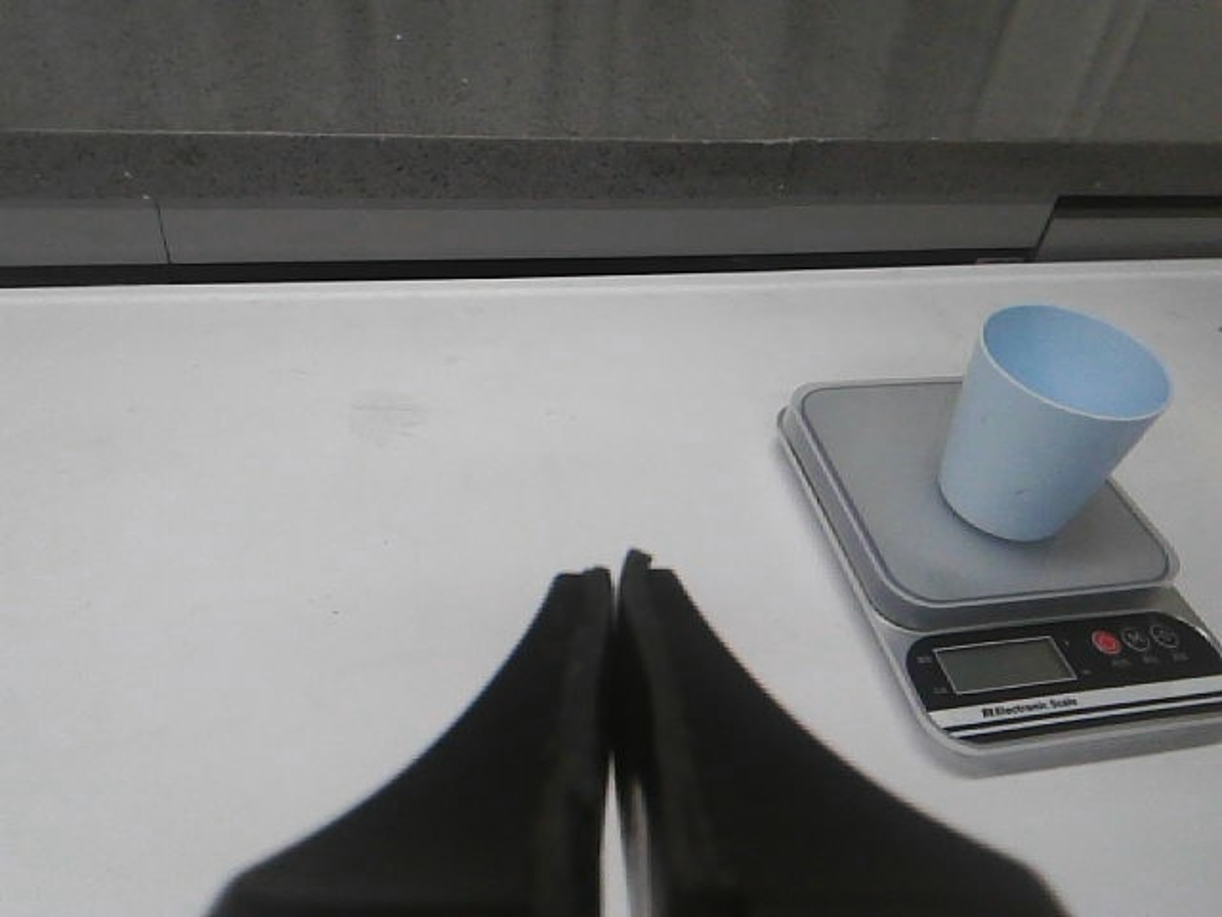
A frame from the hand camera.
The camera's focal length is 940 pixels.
What sign is the cup's horizontal offset from centre if rightward counts as positive, positive or negative?
1. negative
2. positive
Answer: 2
Left or right: which direction should I push the scale at (1041, 648) to widen its gap from the photo's centre line?
1. right
2. left
Answer: 1
